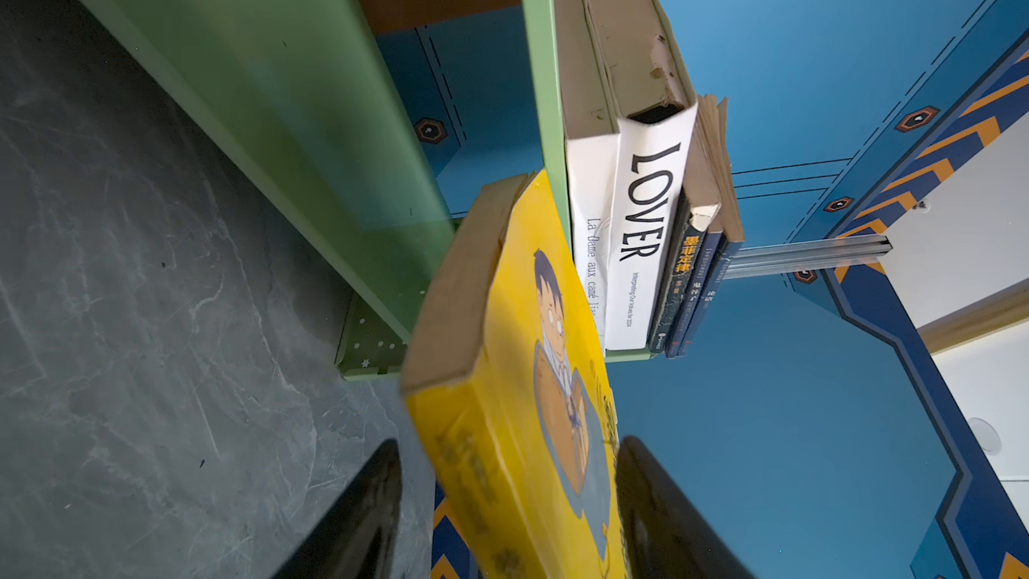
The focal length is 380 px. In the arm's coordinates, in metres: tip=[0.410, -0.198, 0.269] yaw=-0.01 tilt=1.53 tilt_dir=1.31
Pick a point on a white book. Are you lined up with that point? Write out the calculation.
White book: pixel (595, 274)
Where the gripper would land, going straight down: left of the picture
Error right in the picture ≈ 0.101 m
Error up in the picture ≈ 0.153 m
Picture right, in the arm's axes = (cos(yaw), sin(yaw)) = (cos(-0.01), sin(-0.01)) = (1.000, -0.010)
Picture up, in the arm's axes = (-sin(yaw), cos(yaw)) = (0.010, 1.000)
Move = error right × picture right + error up × picture up = 0.101 × (1.000, -0.010) + 0.153 × (0.010, 1.000) = (0.103, 0.152) m
New position = tip + move = (0.410, -0.198) + (0.103, 0.152) = (0.513, -0.046) m
Length of the move = √(0.103² + 0.152²) = 0.184 m
Lined up (within 0.02 m)? 0.184 ≥ 0.02, so no
